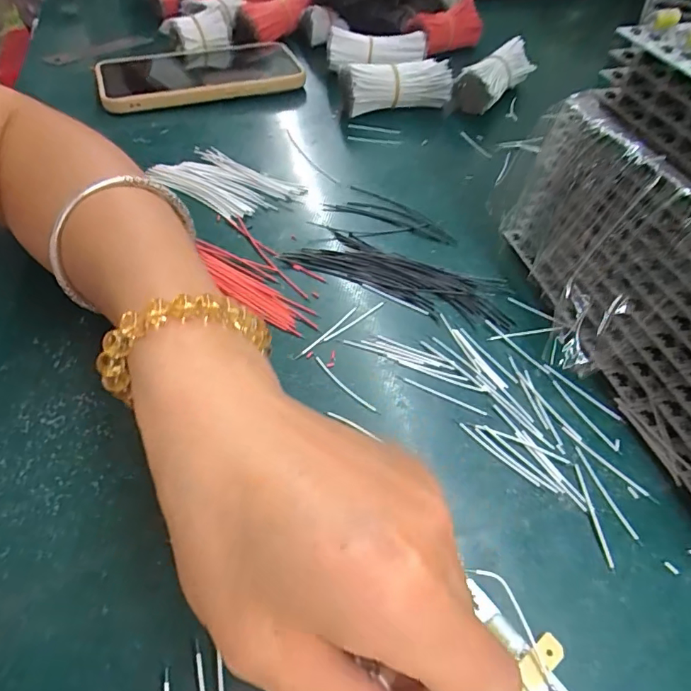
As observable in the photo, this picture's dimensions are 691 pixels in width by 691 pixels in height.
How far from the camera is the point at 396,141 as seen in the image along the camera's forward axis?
379mm

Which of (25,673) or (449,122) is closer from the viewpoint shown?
(25,673)

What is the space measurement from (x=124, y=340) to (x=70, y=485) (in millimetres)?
87

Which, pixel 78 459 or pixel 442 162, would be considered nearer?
pixel 78 459

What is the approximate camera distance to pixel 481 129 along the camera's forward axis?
1.301ft

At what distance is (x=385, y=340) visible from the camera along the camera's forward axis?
25.0 centimetres

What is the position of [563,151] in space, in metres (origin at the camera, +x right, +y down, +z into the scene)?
(0.124, -0.111, 0.275)

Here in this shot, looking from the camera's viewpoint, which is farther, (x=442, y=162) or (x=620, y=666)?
(x=442, y=162)

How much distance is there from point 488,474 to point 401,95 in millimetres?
326

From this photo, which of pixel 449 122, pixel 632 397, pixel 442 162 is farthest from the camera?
pixel 449 122

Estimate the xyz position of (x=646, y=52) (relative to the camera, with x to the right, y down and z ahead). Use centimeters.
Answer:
(14.7, -14.3, 23.6)

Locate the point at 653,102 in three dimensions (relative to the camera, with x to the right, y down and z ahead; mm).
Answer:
(150, -118, 235)

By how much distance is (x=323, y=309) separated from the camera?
10.27 inches

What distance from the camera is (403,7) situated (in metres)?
0.48

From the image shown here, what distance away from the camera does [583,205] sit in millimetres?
257

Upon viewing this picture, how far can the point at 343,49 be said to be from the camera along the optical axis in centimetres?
43.2

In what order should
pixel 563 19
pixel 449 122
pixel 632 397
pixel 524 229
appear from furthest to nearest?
pixel 563 19 → pixel 449 122 → pixel 524 229 → pixel 632 397

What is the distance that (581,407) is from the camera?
0.23 meters

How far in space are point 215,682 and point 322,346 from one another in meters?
0.14

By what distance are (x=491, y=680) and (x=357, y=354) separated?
6.08 inches

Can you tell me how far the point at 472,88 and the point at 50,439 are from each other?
398mm

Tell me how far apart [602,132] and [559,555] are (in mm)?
195

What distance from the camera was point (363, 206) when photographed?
0.32 metres
